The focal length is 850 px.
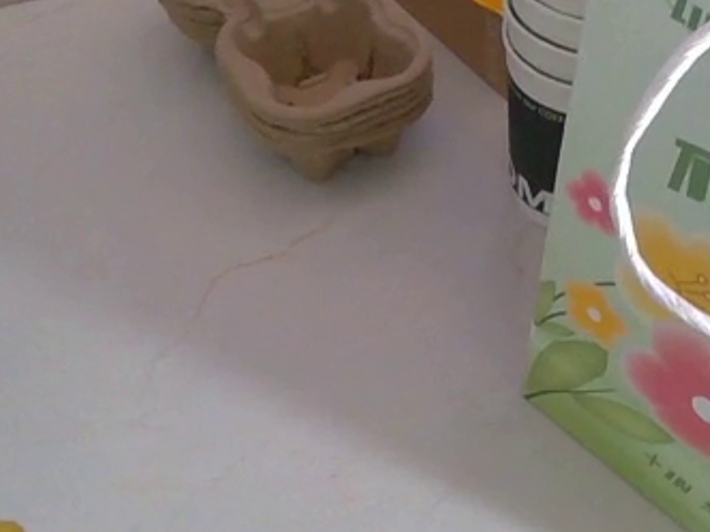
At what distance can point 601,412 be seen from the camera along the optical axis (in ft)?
1.126

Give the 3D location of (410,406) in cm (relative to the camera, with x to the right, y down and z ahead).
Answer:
(2.7, 6.5, 39.5)

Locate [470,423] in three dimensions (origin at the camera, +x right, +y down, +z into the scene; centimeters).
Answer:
(5.4, 7.3, 38.7)

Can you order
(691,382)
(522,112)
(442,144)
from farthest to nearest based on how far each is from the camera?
(442,144)
(522,112)
(691,382)

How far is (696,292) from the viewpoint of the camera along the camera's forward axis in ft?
0.805

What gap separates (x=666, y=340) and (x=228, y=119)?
0.329 meters

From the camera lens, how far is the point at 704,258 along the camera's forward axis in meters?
0.235

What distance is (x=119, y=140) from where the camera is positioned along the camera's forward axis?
0.521 m

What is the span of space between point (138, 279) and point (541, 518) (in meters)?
0.237

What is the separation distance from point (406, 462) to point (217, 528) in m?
0.085

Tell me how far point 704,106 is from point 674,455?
16.4 centimetres

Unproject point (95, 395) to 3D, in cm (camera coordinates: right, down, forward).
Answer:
(-12.0, 6.1, 41.1)

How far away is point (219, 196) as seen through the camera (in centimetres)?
48.7

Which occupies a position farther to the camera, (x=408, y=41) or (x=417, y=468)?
(x=408, y=41)

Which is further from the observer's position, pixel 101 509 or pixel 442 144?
pixel 442 144

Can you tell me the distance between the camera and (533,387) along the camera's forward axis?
15.01 inches

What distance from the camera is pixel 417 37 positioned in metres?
0.454

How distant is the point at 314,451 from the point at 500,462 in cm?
8.4

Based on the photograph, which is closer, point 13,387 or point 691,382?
point 691,382

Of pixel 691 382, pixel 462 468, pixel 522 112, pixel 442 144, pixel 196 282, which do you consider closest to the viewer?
pixel 691 382

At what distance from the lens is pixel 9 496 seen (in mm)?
383

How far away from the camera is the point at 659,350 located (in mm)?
286

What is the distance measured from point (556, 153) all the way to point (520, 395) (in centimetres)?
11.9
